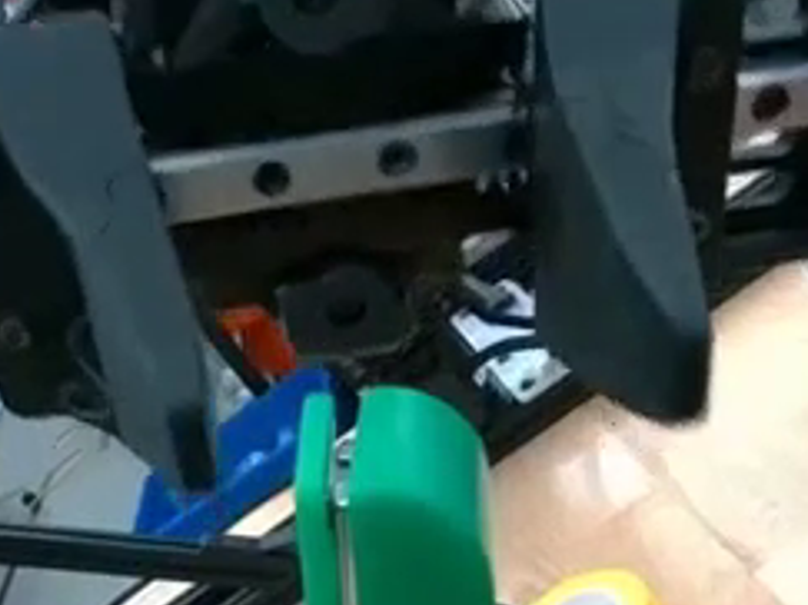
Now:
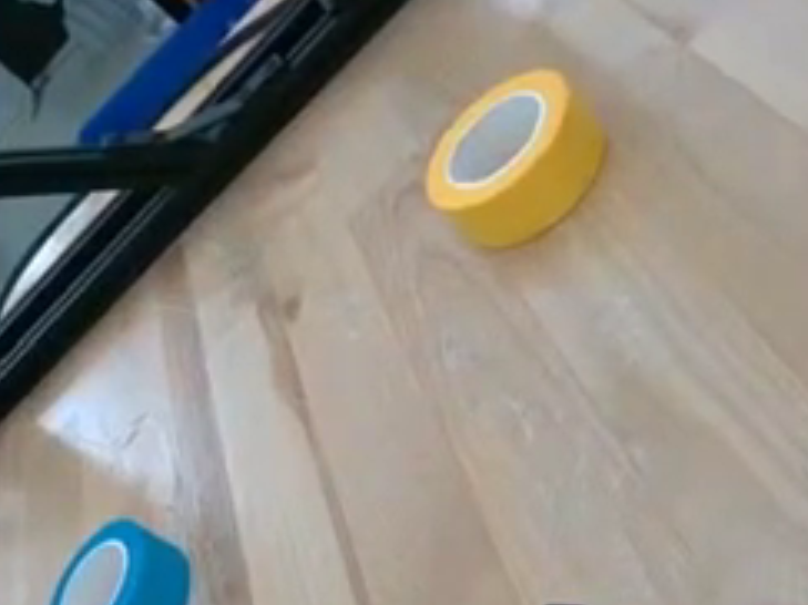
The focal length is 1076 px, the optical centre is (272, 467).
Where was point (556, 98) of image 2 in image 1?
[635, 603]
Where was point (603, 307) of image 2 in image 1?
out of view
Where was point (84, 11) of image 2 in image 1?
hidden
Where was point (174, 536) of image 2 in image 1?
out of view
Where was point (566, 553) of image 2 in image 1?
out of view
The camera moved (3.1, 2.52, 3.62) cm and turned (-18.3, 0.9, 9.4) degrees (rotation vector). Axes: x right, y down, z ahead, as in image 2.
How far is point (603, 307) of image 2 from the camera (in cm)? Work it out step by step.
Match in image 1: out of view, so can't triangulate
Depth ≈ 33.6 cm
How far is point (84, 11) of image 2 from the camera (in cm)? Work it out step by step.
Match in image 1: hidden, so can't triangulate
Depth ≈ 259.9 cm
